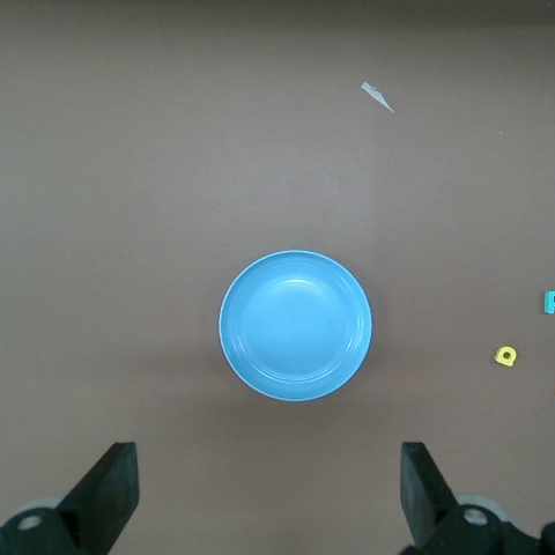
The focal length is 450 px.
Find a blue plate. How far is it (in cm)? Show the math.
Pixel: (295, 325)
Opposite edges: (219, 326), (371, 326)
Span in pixels = 371 - 219 = 152 px
Actual span ≈ 19.7 cm
Depth = focal length × actual span / span in pixels = 450 × 19.7 / 152 = 58.3 cm
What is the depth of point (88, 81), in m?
0.578
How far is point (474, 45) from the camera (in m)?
0.586
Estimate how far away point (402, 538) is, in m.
0.627
